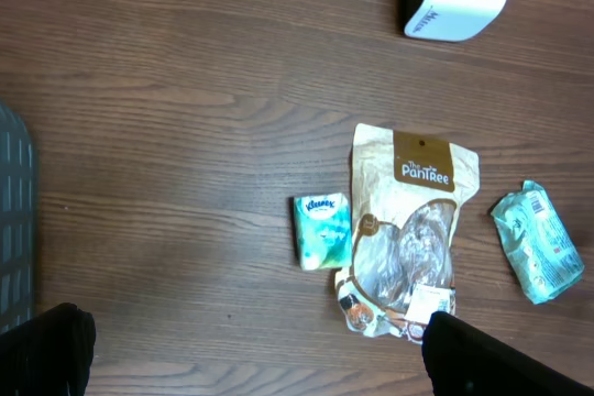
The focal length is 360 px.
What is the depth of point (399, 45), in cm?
41.3
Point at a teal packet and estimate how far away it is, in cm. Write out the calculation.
Pixel: (537, 245)
Endpoints: (511, 194), (560, 291)
Span in the image = sqrt((560 - 511)**2 + (291 - 194)**2) = 109 px
Actual span ~ 12.0 cm
Distance from the camera = focal length * actual span / span in the image = 360 * 12.0 / 109 = 39.6 cm
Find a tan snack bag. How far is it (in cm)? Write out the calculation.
Pixel: (415, 171)
Endpoints: (393, 335), (420, 136)
Span in the image = sqrt((420 - 393)**2 + (335 - 136)**2) = 201 px
Actual span ~ 21.9 cm
Distance from the camera = focal length * actual span / span in the image = 360 * 21.9 / 201 = 39.2 cm
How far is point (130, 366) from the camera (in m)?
0.361
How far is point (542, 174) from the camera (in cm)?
43.5
